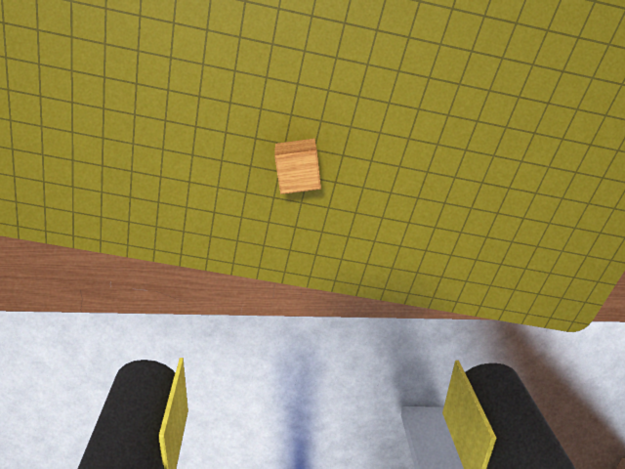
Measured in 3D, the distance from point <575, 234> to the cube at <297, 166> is 256 mm.
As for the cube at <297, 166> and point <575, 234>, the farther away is point <575, 234>.
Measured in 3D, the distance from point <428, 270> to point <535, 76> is 178 mm.
